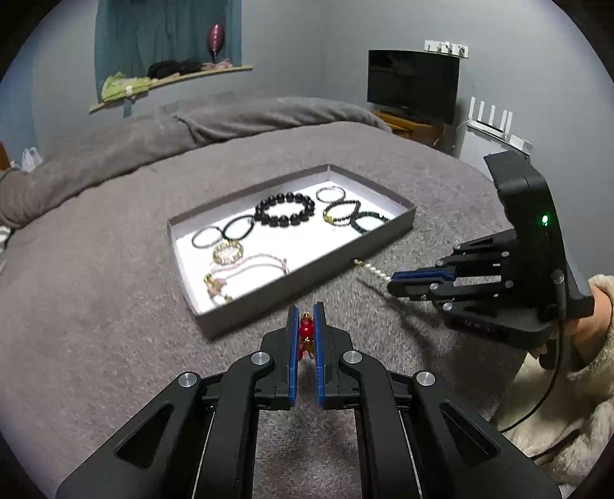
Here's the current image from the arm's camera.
Seen from the camera, the pearl hair clip at <374, 271> lies at a depth of twenty-four centimetres.
Seen from the camera, the white router at <489, 128> lies at a depth of eighty-five centimetres.
Seen from the camera, the grey tray at <307, 271> lies at a depth of twenty-two centimetres.
Seen from the camera, the dark screen at <412, 86> lies at a depth of one hundred fourteen centimetres.
Seen from the camera, point <368, 393> lies at a depth of six centimetres.
Seen from the camera, point <244, 168> lies at a depth of fifty centimetres.
